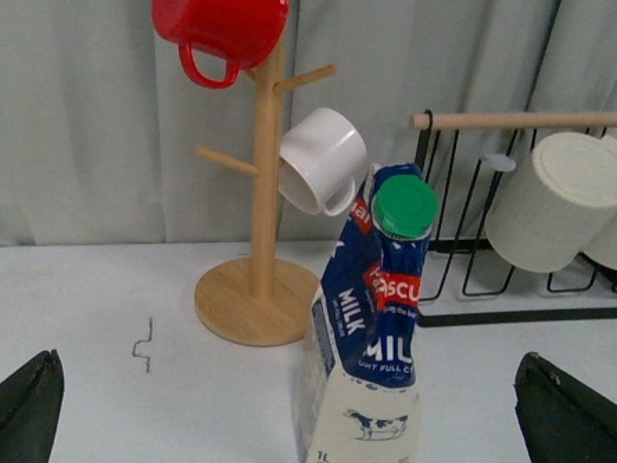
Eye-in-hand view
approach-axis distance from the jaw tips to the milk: 14.9 cm.
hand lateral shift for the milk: 6.5 cm right.
